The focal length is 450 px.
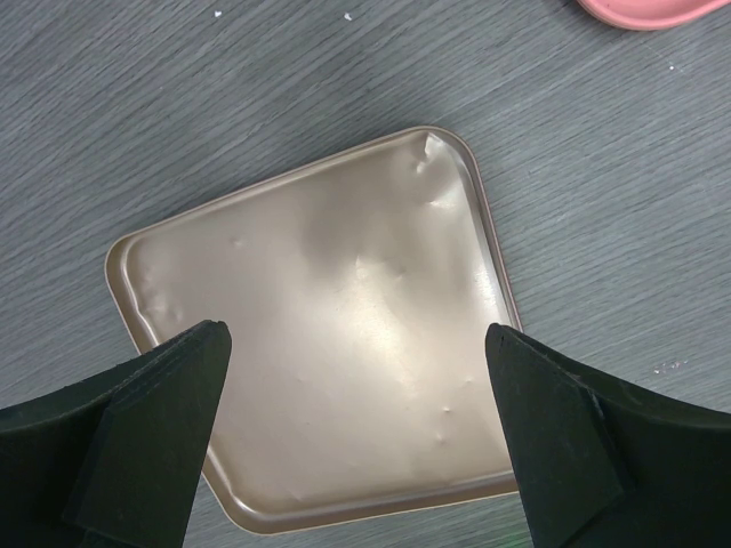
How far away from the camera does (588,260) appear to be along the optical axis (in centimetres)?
19.7

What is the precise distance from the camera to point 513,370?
4.88 inches

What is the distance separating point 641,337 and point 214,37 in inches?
9.14

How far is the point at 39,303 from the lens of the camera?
24.4 centimetres

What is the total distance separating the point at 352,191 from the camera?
7.92 inches

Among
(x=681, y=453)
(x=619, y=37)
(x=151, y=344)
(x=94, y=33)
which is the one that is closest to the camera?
(x=681, y=453)

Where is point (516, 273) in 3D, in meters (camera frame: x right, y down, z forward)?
(0.068, -0.001, 0.203)

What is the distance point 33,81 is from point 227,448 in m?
0.209

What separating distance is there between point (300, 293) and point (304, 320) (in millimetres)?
14

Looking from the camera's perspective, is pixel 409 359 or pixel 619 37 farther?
pixel 409 359

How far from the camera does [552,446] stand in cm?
9.9

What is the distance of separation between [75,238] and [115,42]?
0.320 feet

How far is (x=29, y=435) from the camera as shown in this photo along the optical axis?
0.061 metres

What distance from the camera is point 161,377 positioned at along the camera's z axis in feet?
0.327

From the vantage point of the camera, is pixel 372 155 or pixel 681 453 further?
pixel 372 155

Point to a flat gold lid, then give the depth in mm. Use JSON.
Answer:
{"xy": [332, 309], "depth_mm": 220}

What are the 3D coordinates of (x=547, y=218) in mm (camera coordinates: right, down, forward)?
(79, -25, 194)

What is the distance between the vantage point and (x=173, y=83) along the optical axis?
19.9 cm
